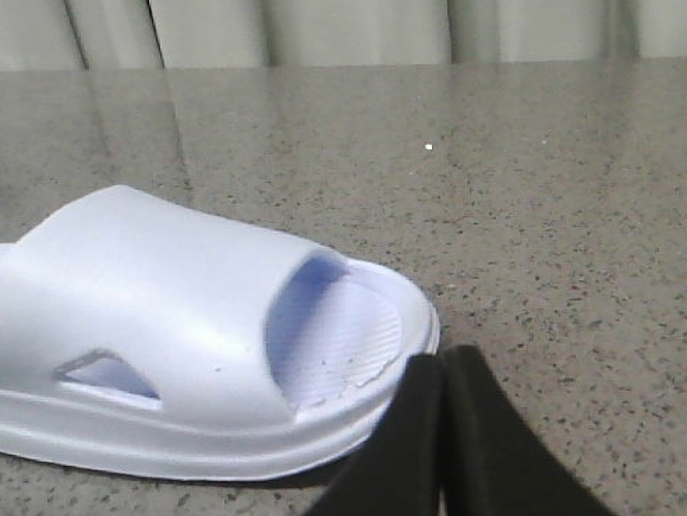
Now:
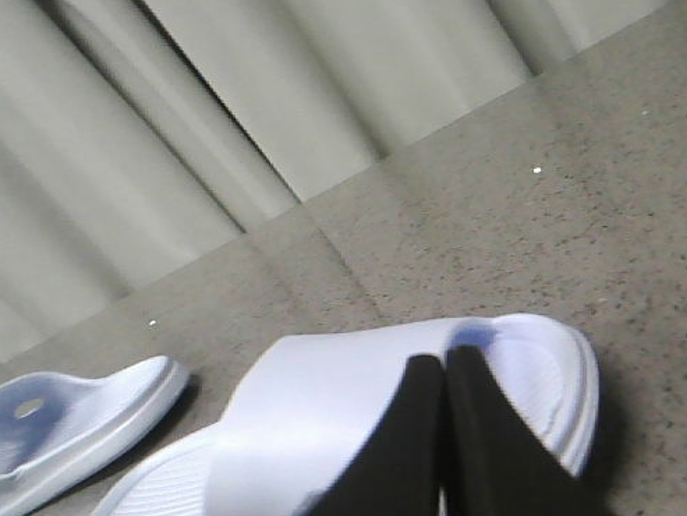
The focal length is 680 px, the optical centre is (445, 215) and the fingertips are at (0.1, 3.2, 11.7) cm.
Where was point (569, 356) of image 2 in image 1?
[417, 321]
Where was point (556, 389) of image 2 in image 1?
[391, 345]
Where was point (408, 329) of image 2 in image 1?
[264, 233]
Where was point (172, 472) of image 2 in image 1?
out of view
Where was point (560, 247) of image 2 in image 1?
[428, 224]
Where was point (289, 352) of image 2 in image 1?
[123, 202]
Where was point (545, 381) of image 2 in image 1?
[381, 335]
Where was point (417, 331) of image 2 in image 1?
[274, 238]
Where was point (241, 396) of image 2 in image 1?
[51, 226]
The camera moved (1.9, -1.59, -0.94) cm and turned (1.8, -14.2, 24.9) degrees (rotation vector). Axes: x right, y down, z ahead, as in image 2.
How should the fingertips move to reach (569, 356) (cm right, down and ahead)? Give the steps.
Same point in image 1: (417, 321)
Lens distortion: small
With the camera's turn undone = (417, 321) rotated by (-1.8, 14.2, -24.9) degrees = (637, 311)
Disparity in x = 637 - 569 = 68 px
Pixels from centre = 637 - 445 = 192 px
Depth = (focal length · move right - pixels from centre · move ahead) / disparity = (680 · 1.9 - 192 · (-0.94)) / 68 = (1292 - (-180.48)) / 68 = 1472.48 / 68 = 21.7 cm
Right of the camera = (x - centre x) · depth / focal length = (569 - 445) · 21.7 / 680 = 4.0 cm
Down from the camera = (y - centre y) · depth / focal length = (356 - 215) · 21.7 / 680 = 4.5 cm
From the fingertips = (right, down, depth) - fingertips = (4.0, 4.5, 21.7) - (0.1, 3.2, 11.7) = (3.9, 1.3, 10.0) cm
Between the fingers? no
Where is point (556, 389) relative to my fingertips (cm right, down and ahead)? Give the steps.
Same point in image 1: (391, 345)
Lens distortion: small
With the camera's turn undone = (391, 345) rotated by (-1.8, 14.2, -24.9) degrees = (622, 344)
Disparity in x = 622 - 556 = 66 px
Pixels from centre = 622 - 445 = 177 px
Depth = (focal length · move right - pixels from centre · move ahead) / disparity = (680 · 1.9 - 177 · (-0.94)) / 66 = (1292 - (-166.38)) / 66 = 1458.38 / 66 = 22.1 cm
Right of the camera = (x - centre x) · depth / focal length = (556 - 445) · 22.1 / 680 = 3.6 cm
Down from the camera = (y - centre y) · depth / focal length = (389 - 215) · 22.1 / 680 = 5.7 cm
From the fingertips = (right, down, depth) - fingertips = (3.6, 5.7, 22.1) - (0.1, 3.2, 11.7) = (3.5, 2.5, 10.4) cm
Between the fingers? no
